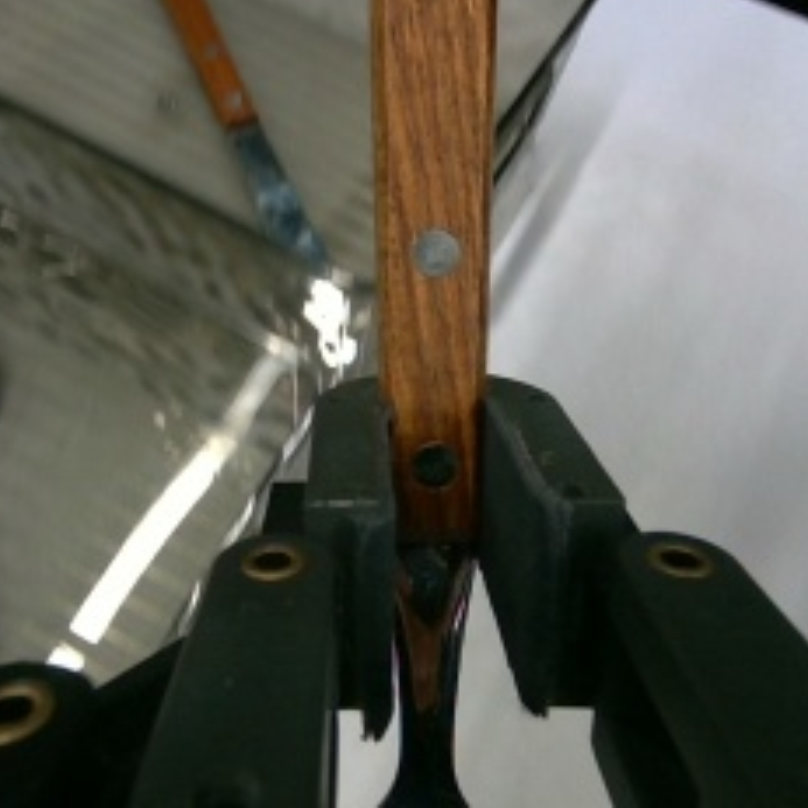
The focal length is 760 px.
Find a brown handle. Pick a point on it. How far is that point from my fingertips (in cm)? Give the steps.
Where the fingertips would meet: at (431, 438), depth ≈ 11.4 cm
Brown handle: at (431, 5), depth ≈ 7.7 cm
Forward = object depth - fingertip depth = 7.7 - 11.4 = -3.7 cm
Right of the fingertips ≈ -0.3 cm
Down from the fingertips ≈ -4.6 cm
Straight-line distance = √(forward² + right² + down²) = √((-3.7)² + (-0.3)² + (-4.6)²) = 5.9 cm
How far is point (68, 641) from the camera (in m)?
0.22
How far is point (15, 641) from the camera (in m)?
0.21
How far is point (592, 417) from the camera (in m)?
0.26
